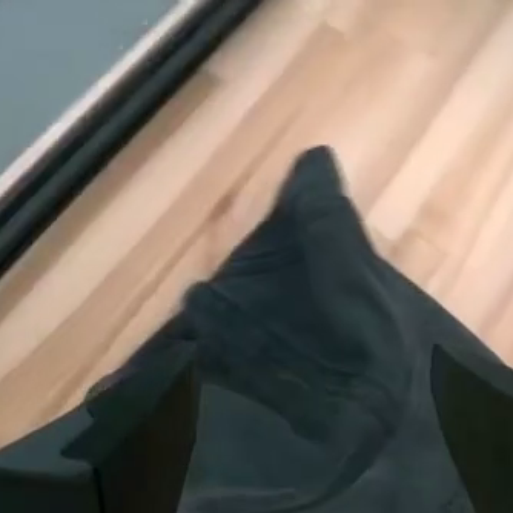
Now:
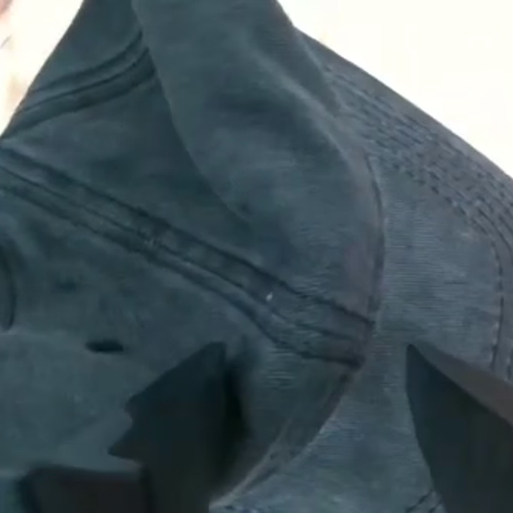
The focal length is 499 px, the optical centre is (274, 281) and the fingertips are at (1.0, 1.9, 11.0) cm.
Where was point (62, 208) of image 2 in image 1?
[232, 326]
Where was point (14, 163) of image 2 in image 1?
[212, 297]
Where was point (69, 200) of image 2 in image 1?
[237, 322]
